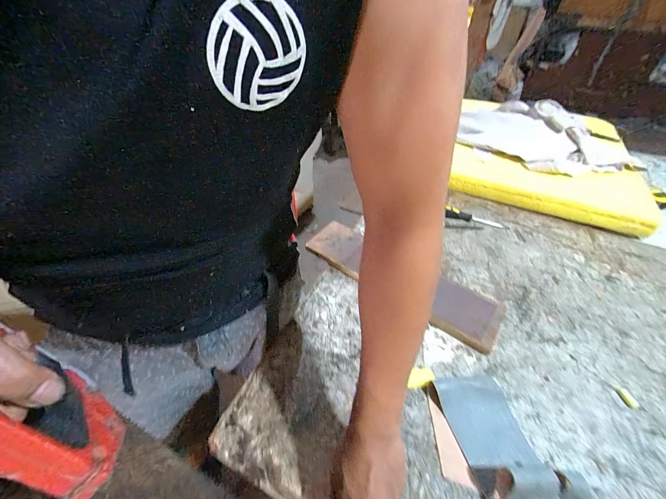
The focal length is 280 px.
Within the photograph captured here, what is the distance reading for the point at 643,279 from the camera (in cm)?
63.5

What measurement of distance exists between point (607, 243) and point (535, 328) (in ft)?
1.294

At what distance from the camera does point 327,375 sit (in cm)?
46.0

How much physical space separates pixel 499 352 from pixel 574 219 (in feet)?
1.762

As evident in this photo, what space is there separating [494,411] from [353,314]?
0.868 ft

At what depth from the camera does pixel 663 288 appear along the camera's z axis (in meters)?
0.616

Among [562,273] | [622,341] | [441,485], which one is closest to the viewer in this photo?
[441,485]

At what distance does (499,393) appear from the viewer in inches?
17.74

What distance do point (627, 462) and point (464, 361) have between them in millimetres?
230

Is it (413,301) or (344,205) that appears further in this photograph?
(344,205)

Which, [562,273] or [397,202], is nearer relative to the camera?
[397,202]

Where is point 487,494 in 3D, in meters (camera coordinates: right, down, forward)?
(0.196, 0.312, 0.360)

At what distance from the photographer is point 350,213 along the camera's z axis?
1811 millimetres

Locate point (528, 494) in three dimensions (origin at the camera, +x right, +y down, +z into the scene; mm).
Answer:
(244, 307, 353)

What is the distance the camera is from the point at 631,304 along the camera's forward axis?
0.589 metres

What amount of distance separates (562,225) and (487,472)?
26.78 inches

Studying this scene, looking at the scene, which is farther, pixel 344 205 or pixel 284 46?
pixel 344 205

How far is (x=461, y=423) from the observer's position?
416 millimetres

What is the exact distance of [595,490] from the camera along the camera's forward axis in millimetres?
371

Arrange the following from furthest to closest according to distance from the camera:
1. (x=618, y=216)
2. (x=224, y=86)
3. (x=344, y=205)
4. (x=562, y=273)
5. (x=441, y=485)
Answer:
(x=344, y=205) > (x=618, y=216) > (x=562, y=273) > (x=441, y=485) > (x=224, y=86)

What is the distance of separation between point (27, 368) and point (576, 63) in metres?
1.613

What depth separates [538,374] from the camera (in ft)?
1.570

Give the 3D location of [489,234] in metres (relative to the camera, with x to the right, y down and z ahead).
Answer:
(0.408, -0.040, 0.738)
